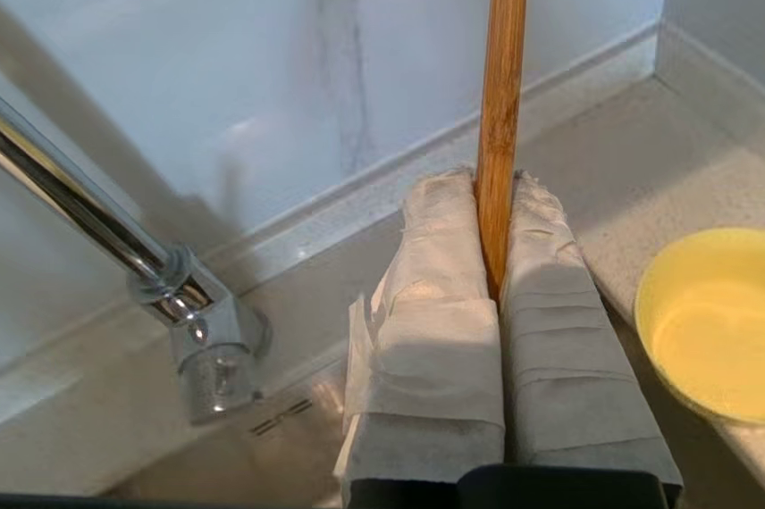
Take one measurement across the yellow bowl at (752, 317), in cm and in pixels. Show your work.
Actual span: about 11.6 cm
Endpoints: (752, 229), (752, 424)
Apparent span = 424 - 229 = 195 px
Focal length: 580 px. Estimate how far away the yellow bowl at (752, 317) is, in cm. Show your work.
Depth = focal length * actual span / apparent span = 580 * 11.6 / 195 = 34.5 cm
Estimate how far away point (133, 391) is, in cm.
43.8
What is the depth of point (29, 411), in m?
0.445
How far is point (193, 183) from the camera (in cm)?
39.2
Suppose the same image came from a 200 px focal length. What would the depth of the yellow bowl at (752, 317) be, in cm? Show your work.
Depth = focal length * actual span / apparent span = 200 * 11.6 / 195 = 11.9 cm
